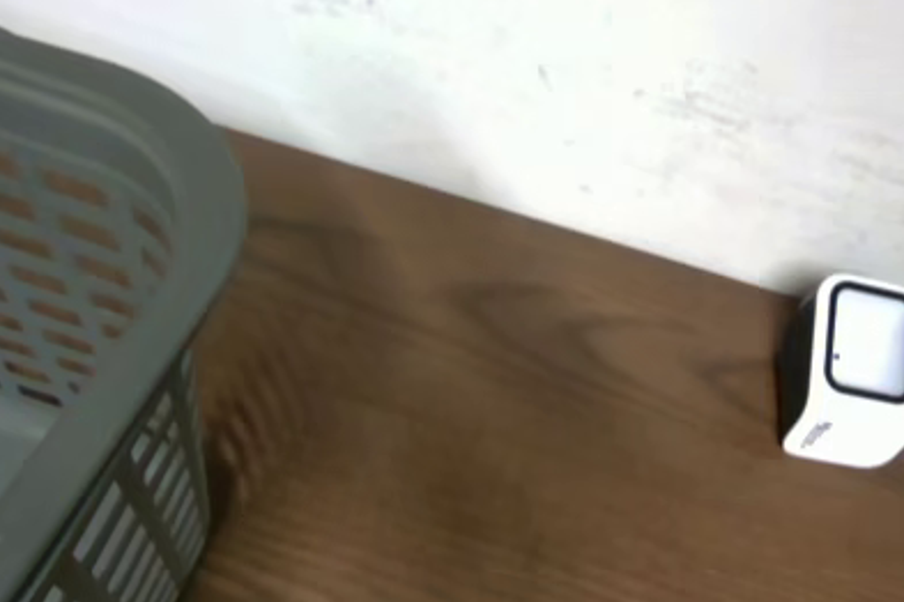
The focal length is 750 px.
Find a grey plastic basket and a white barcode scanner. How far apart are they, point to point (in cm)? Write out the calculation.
Grey plastic basket: at (24, 184), depth ≈ 30.4 cm
White barcode scanner: at (852, 350), depth ≈ 53.4 cm
Gap across the image ≈ 43.8 cm
Depth gap = 53.4 − 30.4 = 23.0 cm
Total distance = √(gap across the image² + depth gap²) = √(43.8² + 23.0²) = 49.5 cm
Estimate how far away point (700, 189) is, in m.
0.58
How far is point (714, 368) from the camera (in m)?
0.59
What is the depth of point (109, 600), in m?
0.32
